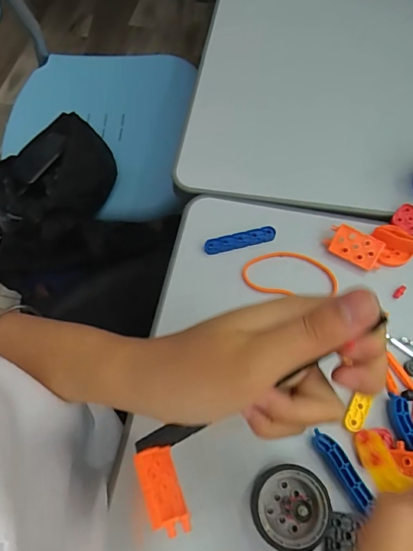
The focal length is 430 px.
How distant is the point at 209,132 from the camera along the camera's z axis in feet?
2.665

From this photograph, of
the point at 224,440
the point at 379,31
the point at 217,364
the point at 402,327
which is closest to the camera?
the point at 217,364

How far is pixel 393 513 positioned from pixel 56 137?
0.759m

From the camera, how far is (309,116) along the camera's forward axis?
2.572 feet

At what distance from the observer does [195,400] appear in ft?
0.598

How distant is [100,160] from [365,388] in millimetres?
646

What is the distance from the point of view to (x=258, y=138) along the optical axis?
81.9cm

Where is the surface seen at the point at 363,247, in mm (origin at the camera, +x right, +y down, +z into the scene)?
(130, -23, 353)

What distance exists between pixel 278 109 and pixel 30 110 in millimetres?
548

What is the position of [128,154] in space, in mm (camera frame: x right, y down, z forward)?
(-154, -237, 838)

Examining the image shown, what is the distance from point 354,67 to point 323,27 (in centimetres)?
9.0

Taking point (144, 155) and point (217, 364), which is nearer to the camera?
point (217, 364)

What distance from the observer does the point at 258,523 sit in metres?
0.267

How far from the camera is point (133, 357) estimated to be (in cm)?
20.6

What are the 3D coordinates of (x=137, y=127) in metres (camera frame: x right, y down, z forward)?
(-0.138, -0.295, 0.849)

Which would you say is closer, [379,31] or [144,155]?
[379,31]

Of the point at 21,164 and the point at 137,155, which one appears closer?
the point at 21,164

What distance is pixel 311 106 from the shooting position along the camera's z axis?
2.527ft

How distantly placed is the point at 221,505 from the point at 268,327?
164mm

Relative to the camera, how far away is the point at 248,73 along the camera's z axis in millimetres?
722

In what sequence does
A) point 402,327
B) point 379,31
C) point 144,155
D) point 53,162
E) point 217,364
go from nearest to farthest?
point 217,364, point 402,327, point 379,31, point 53,162, point 144,155

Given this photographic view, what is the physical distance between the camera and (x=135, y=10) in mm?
1573

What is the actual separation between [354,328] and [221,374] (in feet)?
0.195
